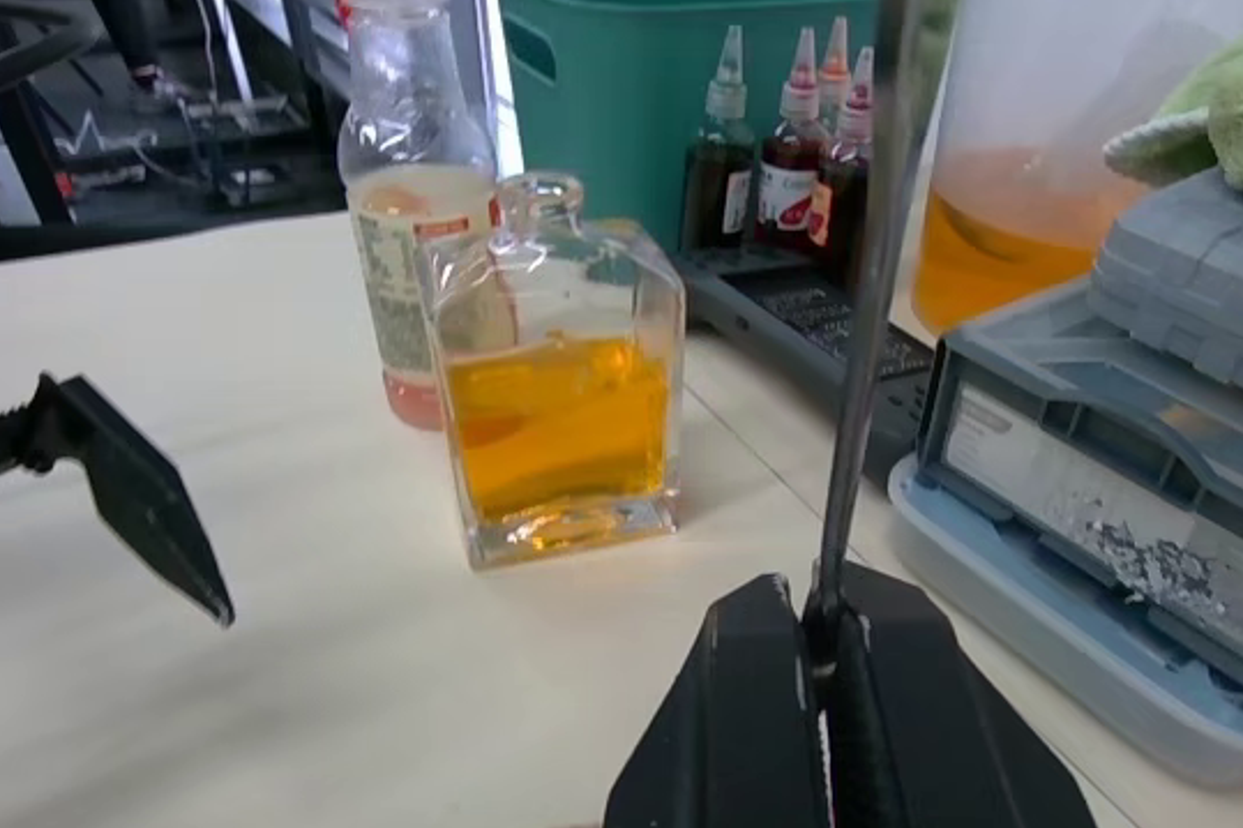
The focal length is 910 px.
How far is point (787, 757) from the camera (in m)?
0.066
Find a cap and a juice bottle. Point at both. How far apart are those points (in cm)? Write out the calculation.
Cap: at (725, 91), depth ~ 49.5 cm
Juice bottle: at (792, 151), depth ~ 52.0 cm
Difference across the image ~ 4.5 cm
Depth difference = 52.0 - 49.5 = 2.5 cm
Total distance = sqrt(difference across the image**2 + depth difference**2) = sqrt(4.5**2 + 2.5**2) = 5.1 cm
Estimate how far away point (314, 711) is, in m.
0.306
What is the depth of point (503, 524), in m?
0.358
